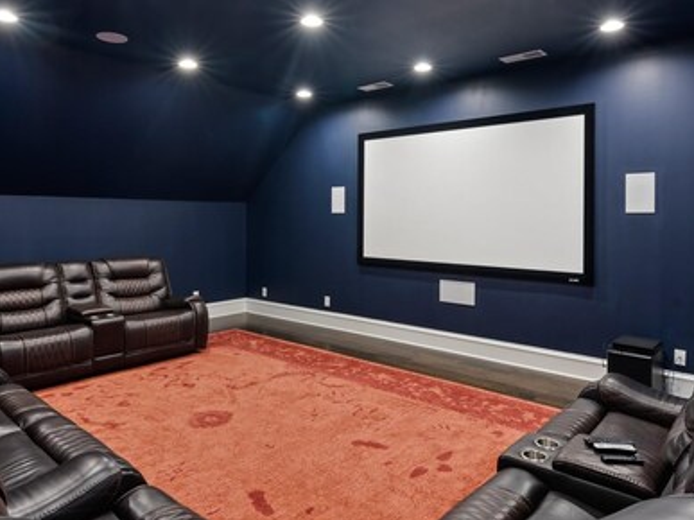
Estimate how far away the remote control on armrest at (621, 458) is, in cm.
172.5
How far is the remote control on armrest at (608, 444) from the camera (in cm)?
177.8
